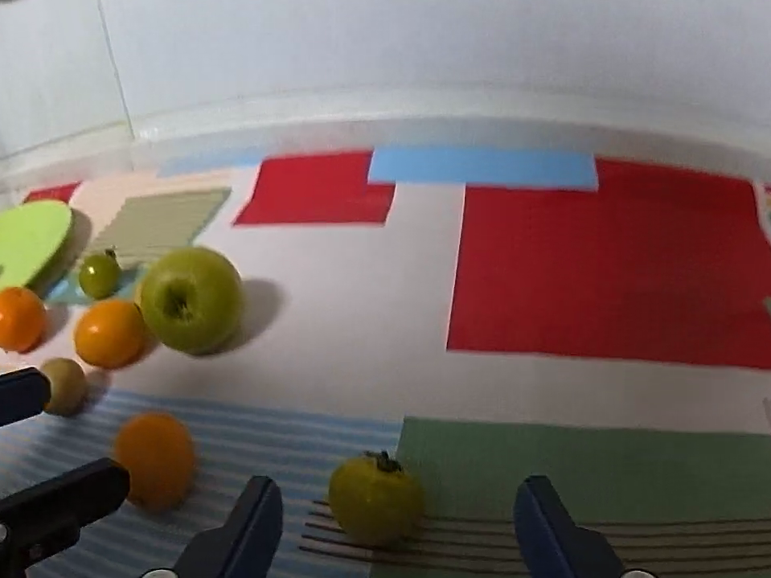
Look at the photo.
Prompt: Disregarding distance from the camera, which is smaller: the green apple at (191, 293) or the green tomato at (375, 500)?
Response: green tomato

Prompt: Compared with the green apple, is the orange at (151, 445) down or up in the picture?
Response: down

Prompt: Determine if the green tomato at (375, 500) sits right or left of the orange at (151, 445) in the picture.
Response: right

